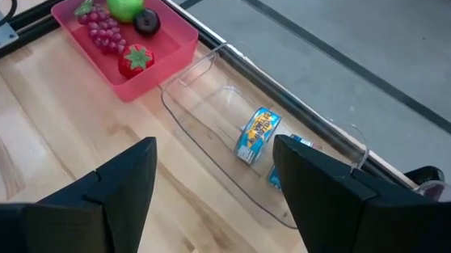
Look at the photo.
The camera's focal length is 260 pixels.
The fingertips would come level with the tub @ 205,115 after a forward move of 33.9 cm.
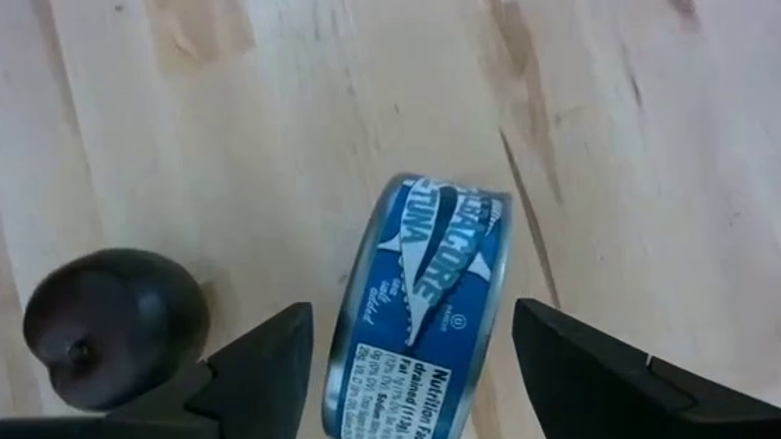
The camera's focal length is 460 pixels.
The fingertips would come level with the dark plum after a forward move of 3.2 cm.
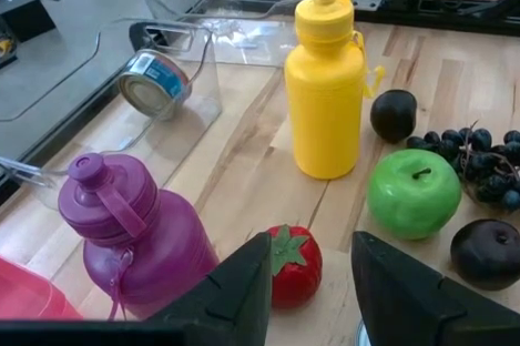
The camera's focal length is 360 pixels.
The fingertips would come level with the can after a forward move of 35.1 cm.
